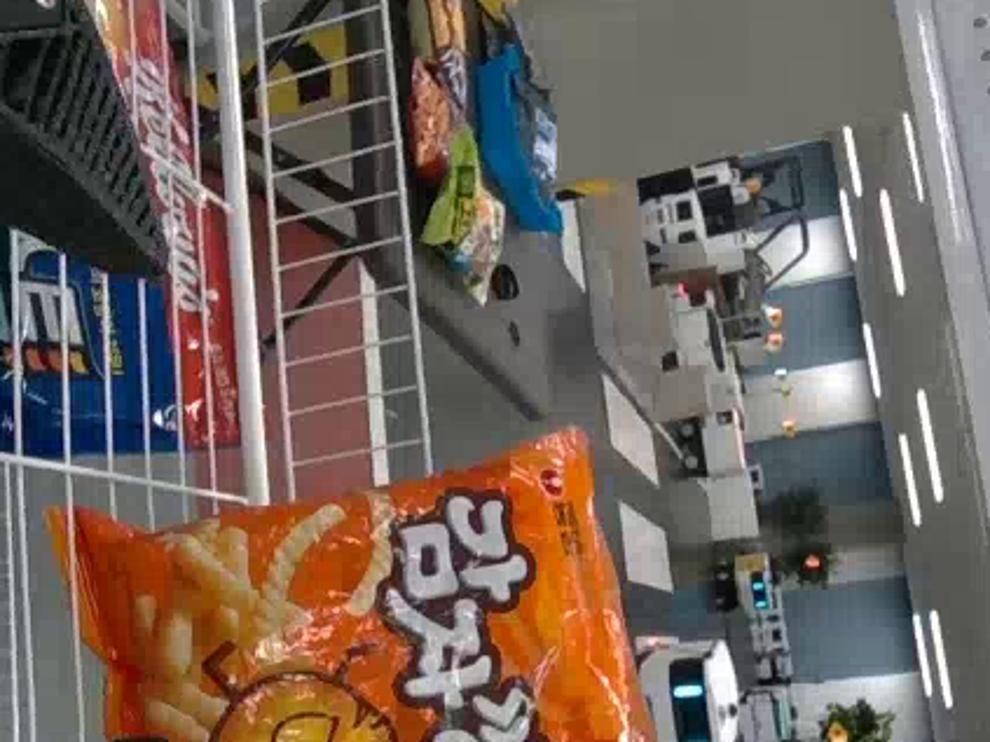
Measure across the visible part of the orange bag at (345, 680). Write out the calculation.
True size: about 21.6 cm
Endpoints: (106, 723), (625, 631)
Size in pixels = sqrt((625 - 106)^2 + (723 - 631)^2) = 527 px
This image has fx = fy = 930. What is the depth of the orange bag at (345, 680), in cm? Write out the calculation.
Depth = focal length * true size / size in pixels = 930 * 21.6 / 527 = 38.1 cm
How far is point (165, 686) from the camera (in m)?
0.339
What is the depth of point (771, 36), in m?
2.036
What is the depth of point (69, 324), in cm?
42.9
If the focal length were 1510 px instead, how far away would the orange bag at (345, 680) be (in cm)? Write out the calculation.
Depth = focal length * true size / size in pixels = 1510 * 21.6 / 527 = 61.9 cm
